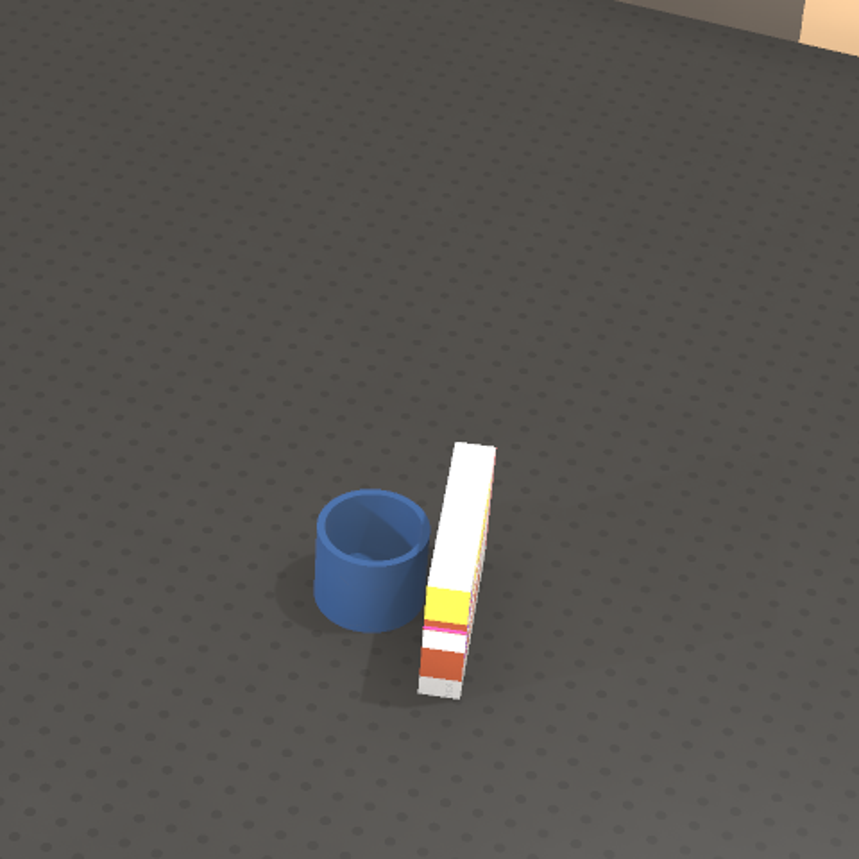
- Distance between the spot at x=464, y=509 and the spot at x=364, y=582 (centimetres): 6
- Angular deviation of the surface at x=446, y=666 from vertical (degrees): 0
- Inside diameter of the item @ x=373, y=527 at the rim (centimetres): 4
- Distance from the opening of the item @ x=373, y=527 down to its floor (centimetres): 4
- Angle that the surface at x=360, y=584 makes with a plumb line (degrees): 0
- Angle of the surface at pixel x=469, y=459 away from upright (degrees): 90
